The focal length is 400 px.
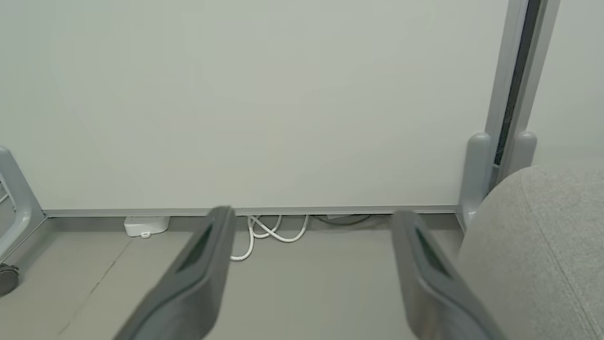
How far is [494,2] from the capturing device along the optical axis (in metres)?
0.609

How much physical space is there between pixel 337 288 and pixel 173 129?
0.435 metres

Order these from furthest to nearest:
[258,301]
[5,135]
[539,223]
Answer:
[5,135] → [258,301] → [539,223]

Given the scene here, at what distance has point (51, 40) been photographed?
2.314 ft

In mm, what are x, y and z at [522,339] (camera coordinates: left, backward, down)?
(-181, -307, 139)

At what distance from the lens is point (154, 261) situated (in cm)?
84.8

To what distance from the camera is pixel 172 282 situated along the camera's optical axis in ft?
0.270

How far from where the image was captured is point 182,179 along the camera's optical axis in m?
0.834

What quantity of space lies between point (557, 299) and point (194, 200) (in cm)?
71.4

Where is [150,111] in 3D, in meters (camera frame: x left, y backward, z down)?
(0.281, -0.760, -0.108)

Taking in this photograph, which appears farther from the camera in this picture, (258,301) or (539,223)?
(258,301)

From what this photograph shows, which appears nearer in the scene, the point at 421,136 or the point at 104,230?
the point at 421,136

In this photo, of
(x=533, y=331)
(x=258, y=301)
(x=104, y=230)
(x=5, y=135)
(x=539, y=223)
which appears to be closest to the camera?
(x=533, y=331)

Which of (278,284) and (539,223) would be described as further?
(278,284)

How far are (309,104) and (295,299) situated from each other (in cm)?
36.0

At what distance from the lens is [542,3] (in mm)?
601

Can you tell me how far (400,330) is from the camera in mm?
651

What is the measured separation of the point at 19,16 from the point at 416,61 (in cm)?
66.9

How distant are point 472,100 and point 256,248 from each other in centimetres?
52.0

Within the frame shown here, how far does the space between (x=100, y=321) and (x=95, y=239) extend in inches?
10.36

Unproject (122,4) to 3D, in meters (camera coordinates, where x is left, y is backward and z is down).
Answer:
(0.288, -0.664, -0.265)

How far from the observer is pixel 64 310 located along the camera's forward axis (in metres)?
0.753

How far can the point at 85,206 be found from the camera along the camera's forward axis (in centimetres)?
89.8
